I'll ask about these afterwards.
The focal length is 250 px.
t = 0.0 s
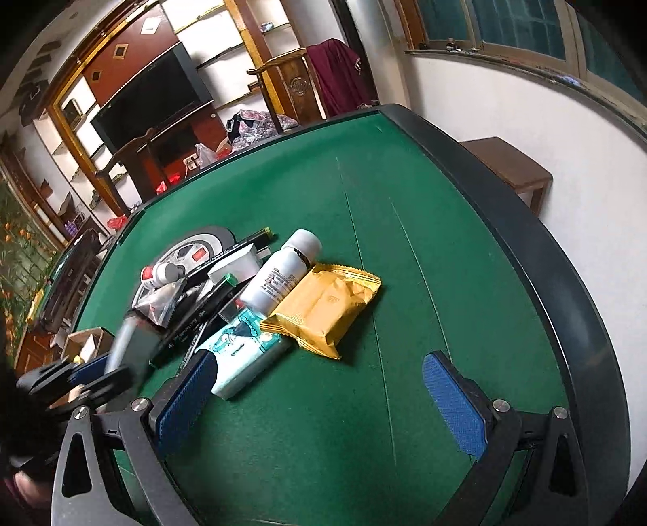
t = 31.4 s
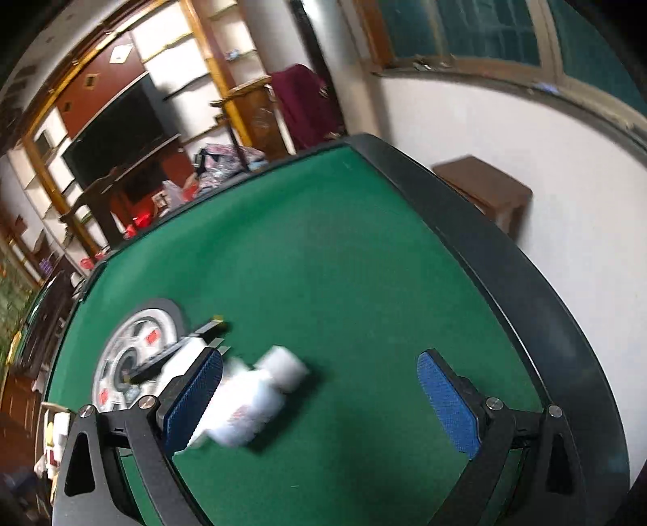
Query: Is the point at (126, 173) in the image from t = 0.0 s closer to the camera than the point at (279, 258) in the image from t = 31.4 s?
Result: No
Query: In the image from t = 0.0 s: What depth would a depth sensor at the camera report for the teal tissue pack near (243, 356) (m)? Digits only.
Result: 0.186
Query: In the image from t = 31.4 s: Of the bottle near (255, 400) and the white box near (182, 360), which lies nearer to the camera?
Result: bottle
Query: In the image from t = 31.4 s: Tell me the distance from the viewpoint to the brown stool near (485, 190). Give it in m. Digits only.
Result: 0.701
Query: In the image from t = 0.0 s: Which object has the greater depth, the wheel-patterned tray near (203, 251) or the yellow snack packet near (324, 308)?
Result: wheel-patterned tray
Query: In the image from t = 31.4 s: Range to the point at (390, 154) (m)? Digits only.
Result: 0.384
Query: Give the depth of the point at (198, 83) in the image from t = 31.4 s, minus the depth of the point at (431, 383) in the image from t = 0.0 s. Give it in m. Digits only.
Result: 1.250
